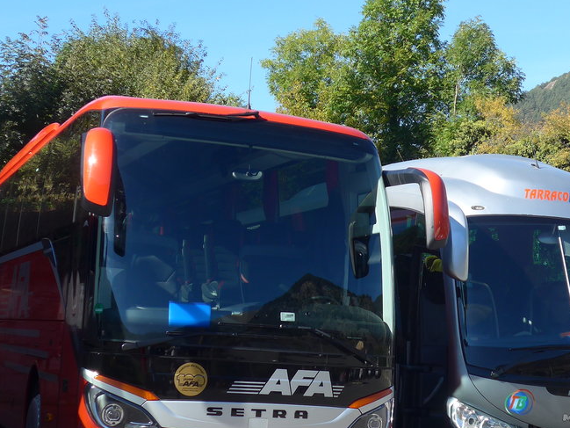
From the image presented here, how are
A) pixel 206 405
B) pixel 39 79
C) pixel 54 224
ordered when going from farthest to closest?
1. pixel 39 79
2. pixel 54 224
3. pixel 206 405

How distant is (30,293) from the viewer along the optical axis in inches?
393

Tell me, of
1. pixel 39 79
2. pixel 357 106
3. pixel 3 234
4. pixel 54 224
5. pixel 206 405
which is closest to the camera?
pixel 206 405

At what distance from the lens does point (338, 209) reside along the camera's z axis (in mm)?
8273

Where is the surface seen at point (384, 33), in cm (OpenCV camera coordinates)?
(430, -780, 4587)

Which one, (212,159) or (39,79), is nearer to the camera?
(212,159)

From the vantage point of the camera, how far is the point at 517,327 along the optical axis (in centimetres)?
903

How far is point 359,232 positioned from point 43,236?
3.00 meters

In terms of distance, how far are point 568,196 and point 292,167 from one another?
307cm

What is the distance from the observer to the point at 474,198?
9.70m

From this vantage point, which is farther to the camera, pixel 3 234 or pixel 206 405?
pixel 3 234

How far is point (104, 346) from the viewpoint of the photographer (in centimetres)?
751

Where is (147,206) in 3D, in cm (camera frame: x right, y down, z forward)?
(-100, -6, 782)

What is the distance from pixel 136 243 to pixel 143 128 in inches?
36.3

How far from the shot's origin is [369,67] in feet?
150

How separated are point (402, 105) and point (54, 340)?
38544mm

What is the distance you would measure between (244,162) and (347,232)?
0.96 meters

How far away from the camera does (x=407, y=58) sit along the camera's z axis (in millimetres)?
45815

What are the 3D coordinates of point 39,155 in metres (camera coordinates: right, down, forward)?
(-2.42, -0.58, 10.75)

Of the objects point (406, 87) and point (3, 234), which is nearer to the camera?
point (3, 234)

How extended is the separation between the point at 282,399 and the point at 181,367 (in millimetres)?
782

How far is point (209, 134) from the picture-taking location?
27.0 feet

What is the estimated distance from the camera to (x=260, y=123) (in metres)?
8.44
